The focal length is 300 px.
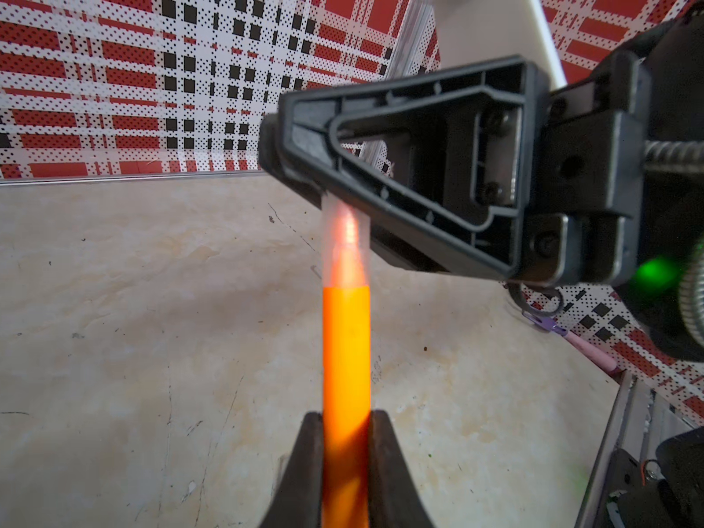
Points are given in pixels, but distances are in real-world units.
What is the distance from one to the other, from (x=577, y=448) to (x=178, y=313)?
529 millimetres

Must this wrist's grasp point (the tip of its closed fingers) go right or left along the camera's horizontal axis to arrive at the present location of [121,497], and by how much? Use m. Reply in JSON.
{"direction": "left", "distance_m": 0.171}

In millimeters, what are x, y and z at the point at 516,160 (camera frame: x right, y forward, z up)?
(49, 90, 29)

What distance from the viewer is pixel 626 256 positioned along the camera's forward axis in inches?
3.38

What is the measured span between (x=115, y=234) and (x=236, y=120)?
0.335 metres

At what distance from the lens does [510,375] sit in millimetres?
451

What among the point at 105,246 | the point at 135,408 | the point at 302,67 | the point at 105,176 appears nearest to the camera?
the point at 135,408

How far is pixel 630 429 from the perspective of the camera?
45.0 cm

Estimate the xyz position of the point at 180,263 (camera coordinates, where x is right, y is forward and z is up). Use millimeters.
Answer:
(-235, 399, 1)

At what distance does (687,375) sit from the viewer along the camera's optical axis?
0.507m

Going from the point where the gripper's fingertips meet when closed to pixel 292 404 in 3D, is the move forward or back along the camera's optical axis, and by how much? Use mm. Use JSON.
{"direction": "forward", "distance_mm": 218}

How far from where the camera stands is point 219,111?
1.897ft

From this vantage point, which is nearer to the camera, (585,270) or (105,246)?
(585,270)

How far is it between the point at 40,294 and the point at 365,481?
414 mm

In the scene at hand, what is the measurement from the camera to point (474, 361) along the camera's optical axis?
451 mm

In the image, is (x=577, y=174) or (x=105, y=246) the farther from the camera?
(x=105, y=246)

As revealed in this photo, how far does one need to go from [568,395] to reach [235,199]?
63.1 cm

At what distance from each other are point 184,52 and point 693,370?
970 millimetres

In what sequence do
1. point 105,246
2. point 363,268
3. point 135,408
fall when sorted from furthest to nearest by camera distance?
point 105,246, point 135,408, point 363,268

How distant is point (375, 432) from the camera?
74 millimetres

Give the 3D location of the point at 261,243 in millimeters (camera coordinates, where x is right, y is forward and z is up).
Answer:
(-150, 483, 32)

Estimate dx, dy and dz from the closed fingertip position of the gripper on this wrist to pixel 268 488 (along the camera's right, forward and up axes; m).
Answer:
(-0.070, 0.160, -0.132)

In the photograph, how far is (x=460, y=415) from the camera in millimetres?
374

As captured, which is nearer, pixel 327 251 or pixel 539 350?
pixel 327 251

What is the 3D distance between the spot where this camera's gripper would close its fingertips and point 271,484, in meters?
0.219

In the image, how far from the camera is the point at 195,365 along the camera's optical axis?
309mm

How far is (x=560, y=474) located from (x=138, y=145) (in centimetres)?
79.2
